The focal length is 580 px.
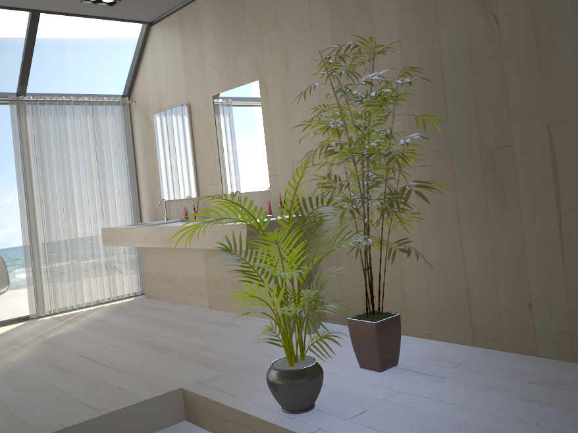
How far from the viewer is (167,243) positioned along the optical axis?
15.7ft

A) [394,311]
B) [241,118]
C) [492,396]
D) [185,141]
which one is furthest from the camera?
[185,141]

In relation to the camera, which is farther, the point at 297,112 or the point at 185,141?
the point at 185,141

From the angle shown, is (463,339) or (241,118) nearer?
(463,339)

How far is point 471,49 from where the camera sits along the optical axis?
312cm

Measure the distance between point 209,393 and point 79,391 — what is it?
0.78 m

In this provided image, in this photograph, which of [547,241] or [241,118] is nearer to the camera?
[547,241]

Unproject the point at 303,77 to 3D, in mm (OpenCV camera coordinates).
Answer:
(106, -990, 4108)

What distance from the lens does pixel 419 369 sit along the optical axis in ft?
10.0

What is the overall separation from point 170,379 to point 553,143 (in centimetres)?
236

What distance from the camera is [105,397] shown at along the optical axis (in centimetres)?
311

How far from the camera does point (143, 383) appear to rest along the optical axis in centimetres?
328

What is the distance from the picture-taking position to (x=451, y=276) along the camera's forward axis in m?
3.40

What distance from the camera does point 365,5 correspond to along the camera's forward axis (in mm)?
3615

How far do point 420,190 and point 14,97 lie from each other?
3.91 meters

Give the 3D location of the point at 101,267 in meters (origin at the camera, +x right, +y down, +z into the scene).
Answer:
(-1.87, 0.51, 5.81)

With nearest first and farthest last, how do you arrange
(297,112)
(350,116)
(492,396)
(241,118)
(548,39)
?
(492,396) → (548,39) → (350,116) → (297,112) → (241,118)

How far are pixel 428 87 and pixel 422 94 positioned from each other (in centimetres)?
6

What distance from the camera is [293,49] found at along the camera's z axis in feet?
13.6

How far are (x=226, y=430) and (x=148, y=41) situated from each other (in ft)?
13.6

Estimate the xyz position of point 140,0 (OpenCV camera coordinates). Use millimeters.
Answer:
(-1302, -1894, 4954)

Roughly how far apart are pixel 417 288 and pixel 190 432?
1542mm

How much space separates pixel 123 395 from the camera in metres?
3.11
